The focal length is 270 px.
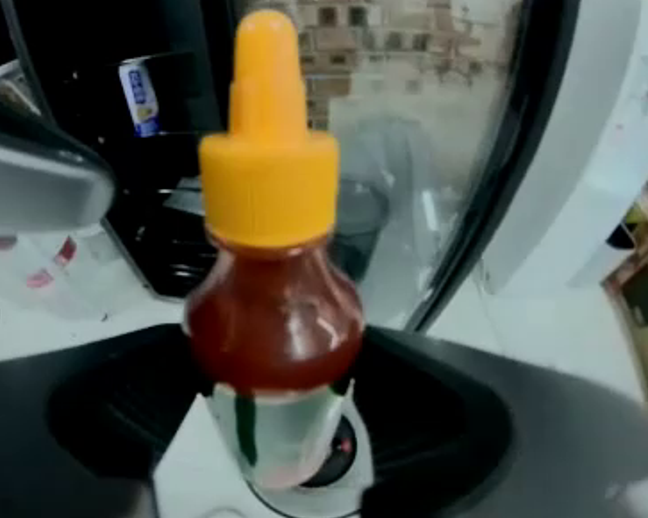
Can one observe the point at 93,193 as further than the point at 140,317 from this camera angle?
No

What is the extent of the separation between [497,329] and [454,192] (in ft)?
1.937

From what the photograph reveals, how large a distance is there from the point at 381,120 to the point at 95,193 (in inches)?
29.22

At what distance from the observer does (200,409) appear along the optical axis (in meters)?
0.601

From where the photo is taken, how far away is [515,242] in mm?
699

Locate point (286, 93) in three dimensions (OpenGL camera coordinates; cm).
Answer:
(-0.7, 3.5, -5.0)

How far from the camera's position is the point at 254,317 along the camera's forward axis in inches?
2.56

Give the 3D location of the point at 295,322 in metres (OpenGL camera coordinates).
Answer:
(-0.007, -0.015, -0.066)

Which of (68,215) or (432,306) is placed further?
(432,306)

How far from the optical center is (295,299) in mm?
66

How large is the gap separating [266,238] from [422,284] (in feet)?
1.606

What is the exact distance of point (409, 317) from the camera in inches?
23.19

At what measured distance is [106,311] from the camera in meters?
0.714

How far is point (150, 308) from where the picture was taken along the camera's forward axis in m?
0.744

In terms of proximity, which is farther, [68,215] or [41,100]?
[41,100]

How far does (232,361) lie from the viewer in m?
0.069

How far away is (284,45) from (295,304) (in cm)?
6.0
